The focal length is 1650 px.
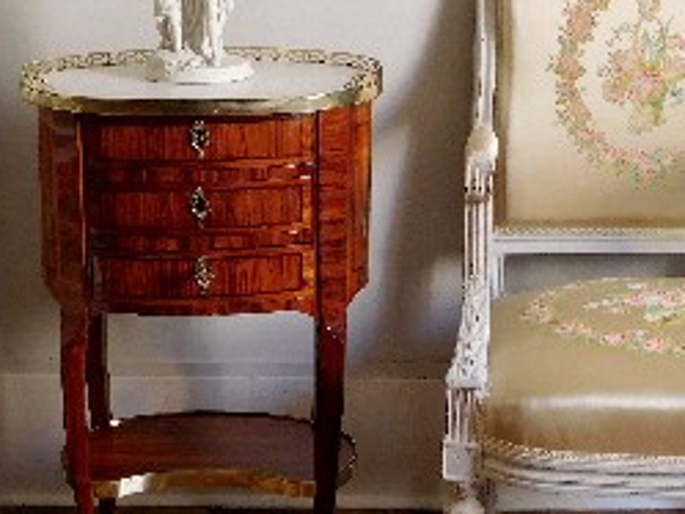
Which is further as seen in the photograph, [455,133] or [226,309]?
[455,133]

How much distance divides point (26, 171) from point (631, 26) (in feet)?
3.20

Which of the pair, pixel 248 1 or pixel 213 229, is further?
pixel 248 1

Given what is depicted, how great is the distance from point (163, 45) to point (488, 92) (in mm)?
519

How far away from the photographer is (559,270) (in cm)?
270

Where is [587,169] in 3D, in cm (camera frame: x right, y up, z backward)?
(36, 13, -249)

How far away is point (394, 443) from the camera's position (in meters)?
2.78

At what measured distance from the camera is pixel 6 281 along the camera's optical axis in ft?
8.89

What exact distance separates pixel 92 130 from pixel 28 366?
73 cm

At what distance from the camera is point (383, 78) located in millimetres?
2630

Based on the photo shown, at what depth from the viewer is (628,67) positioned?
2.49 metres

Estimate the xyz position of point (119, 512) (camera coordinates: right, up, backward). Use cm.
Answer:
(-37, -43, -275)

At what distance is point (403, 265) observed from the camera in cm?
272

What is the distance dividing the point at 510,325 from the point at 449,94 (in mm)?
556

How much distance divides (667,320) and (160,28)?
0.78m

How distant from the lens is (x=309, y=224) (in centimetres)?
218

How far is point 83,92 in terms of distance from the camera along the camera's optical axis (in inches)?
84.8

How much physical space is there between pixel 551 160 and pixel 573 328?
1.34ft

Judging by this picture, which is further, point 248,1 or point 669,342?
point 248,1

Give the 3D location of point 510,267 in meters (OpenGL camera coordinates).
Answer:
(0.27, -0.02, -2.69)

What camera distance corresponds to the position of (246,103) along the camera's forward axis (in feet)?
6.88
